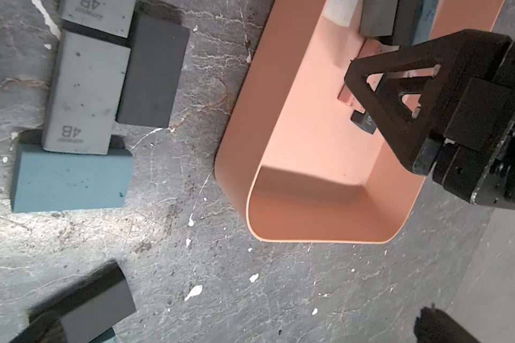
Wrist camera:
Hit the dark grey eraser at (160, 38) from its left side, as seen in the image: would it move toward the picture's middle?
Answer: yes
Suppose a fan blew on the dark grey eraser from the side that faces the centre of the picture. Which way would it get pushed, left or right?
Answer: left
